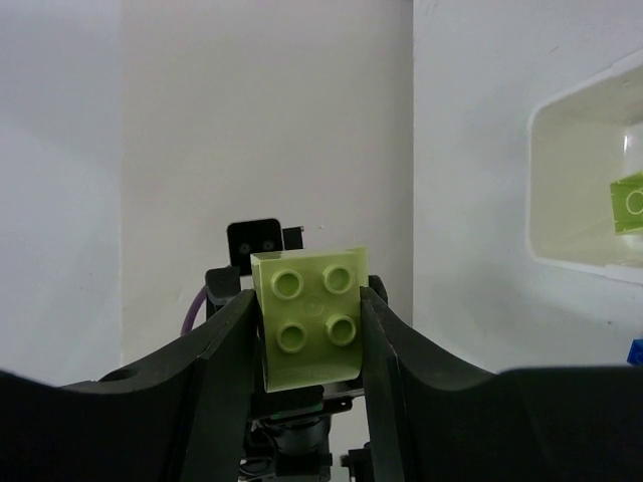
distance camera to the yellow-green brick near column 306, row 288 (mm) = 121
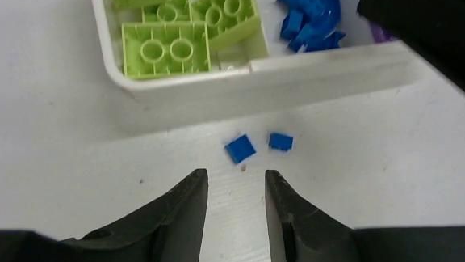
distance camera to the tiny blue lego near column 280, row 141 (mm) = 234
